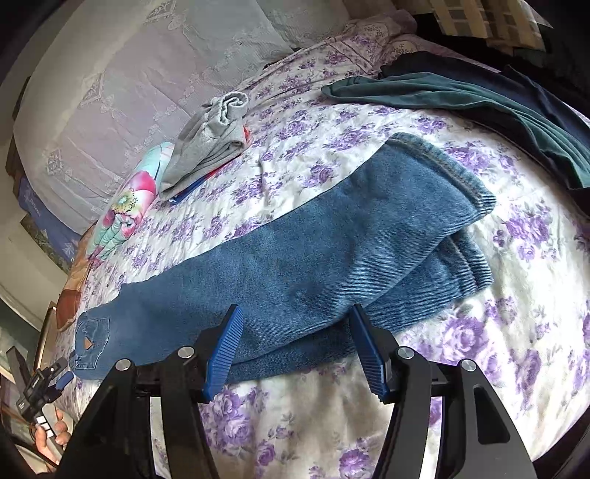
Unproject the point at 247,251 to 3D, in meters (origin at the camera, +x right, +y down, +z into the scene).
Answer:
(-0.042, 0.000, 0.194)

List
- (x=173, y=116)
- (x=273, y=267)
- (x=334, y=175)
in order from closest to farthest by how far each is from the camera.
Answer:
(x=273, y=267) < (x=334, y=175) < (x=173, y=116)

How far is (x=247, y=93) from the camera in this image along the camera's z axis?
1.933ft

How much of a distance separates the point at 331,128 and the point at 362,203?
0.24 m

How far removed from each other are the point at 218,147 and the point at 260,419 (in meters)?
0.46

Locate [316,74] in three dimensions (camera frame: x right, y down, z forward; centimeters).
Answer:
(5.7, -50.8, 50.4)

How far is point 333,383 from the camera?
11.4cm

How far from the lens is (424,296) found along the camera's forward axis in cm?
11.1

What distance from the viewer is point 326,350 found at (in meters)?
0.12

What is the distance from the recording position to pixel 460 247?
0.364 ft

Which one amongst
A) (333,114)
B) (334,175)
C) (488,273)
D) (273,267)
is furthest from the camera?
(333,114)

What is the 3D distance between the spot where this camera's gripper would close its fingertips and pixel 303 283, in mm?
22

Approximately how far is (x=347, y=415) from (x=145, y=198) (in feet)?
2.41

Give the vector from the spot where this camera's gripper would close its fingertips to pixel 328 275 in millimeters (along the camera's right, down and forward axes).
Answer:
(18, -22, 7)

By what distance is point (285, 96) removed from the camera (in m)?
0.54

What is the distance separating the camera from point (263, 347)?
0.13 metres

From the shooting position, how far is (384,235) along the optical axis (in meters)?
0.13

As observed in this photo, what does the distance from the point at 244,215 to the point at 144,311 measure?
173mm

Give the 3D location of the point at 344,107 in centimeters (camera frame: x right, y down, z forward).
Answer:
(9.1, -26.9, 35.4)

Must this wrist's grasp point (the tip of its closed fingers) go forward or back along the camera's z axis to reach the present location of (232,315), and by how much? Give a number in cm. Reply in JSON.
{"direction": "back", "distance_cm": 2.0}

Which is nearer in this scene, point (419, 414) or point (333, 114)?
point (419, 414)

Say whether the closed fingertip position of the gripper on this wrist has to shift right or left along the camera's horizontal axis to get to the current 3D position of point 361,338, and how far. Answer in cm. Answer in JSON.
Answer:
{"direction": "right", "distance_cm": 2.8}

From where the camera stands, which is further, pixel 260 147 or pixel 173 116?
pixel 173 116

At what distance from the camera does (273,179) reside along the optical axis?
30.5 cm

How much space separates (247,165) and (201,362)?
37.5 centimetres

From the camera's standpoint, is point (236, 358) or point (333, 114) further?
point (333, 114)

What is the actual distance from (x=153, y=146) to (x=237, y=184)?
708 mm
